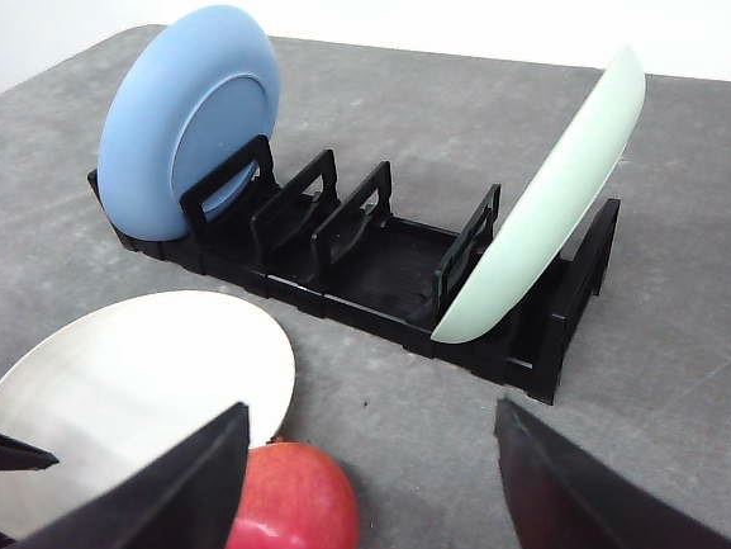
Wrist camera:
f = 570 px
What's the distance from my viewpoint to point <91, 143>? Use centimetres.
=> about 68.8 centimetres
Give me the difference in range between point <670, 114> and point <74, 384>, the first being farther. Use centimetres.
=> about 16.3 centimetres
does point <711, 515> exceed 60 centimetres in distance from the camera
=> no
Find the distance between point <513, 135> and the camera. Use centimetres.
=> about 58.8 centimetres
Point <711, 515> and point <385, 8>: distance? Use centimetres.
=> about 68.2 centimetres
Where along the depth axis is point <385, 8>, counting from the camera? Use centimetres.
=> about 76.1 centimetres
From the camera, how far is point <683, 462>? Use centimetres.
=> about 31.9 centimetres
